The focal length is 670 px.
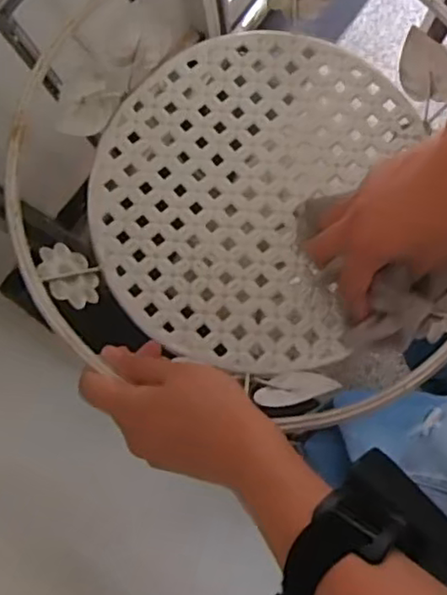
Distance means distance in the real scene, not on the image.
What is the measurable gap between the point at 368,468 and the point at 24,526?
0.240 m

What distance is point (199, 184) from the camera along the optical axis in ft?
1.584

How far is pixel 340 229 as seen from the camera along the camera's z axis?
410mm

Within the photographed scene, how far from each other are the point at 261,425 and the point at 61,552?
17.8 centimetres

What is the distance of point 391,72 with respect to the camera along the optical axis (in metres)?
1.213

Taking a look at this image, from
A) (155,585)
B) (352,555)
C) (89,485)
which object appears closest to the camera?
(352,555)

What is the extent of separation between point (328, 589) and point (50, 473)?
0.303m

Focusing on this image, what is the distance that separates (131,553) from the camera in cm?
46.6

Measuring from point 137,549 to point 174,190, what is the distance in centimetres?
24.7

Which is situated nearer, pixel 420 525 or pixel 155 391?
pixel 420 525

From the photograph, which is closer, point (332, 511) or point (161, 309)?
point (332, 511)

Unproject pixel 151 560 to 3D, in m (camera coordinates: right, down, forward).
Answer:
(-0.047, 0.174, 0.466)

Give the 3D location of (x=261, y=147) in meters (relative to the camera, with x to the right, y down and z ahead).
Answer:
(0.028, -0.111, 0.485)

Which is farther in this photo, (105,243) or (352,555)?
(105,243)

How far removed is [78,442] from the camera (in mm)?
576

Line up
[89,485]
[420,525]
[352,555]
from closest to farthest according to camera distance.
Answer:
[352,555] < [420,525] < [89,485]

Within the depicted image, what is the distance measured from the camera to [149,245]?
0.477 metres

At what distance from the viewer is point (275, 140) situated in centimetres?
48.5

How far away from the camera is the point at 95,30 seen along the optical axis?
0.455 meters

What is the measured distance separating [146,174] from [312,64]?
0.493ft

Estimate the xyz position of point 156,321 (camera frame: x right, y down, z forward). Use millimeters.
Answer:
(-46, 16, 470)

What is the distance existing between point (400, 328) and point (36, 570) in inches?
10.57

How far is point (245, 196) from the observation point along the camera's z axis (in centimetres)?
48.1
